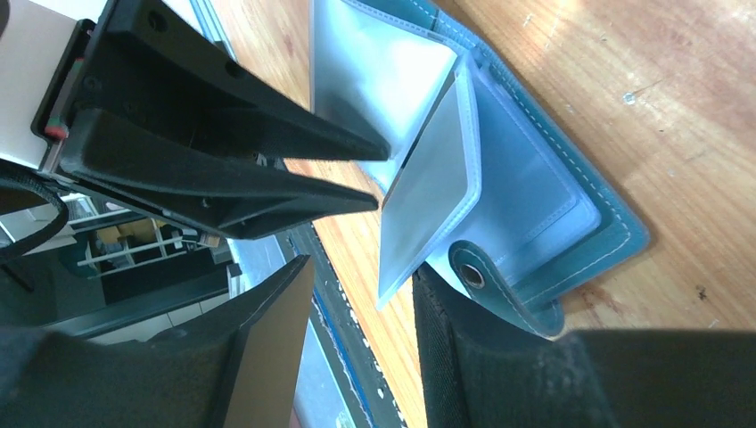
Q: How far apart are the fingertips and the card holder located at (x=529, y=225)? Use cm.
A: My estimate: 6.3 cm.
